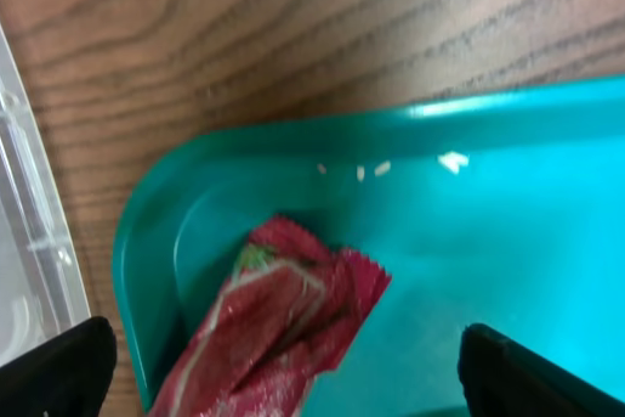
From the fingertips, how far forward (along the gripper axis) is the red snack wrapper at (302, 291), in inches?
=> about 0.8in
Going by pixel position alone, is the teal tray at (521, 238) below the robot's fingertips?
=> no
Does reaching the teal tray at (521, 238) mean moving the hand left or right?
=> right
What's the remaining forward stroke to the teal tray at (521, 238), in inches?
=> about 1.1in
